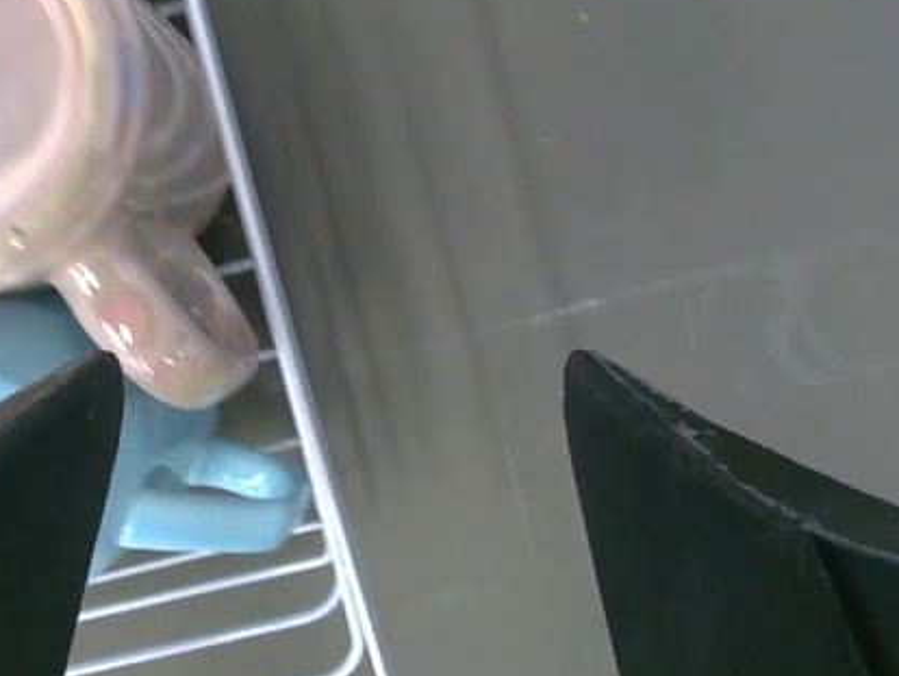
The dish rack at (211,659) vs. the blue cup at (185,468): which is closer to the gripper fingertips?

the blue cup

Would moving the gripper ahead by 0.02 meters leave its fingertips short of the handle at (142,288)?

yes

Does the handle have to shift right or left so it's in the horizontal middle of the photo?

right

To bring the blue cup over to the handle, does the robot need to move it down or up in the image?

up

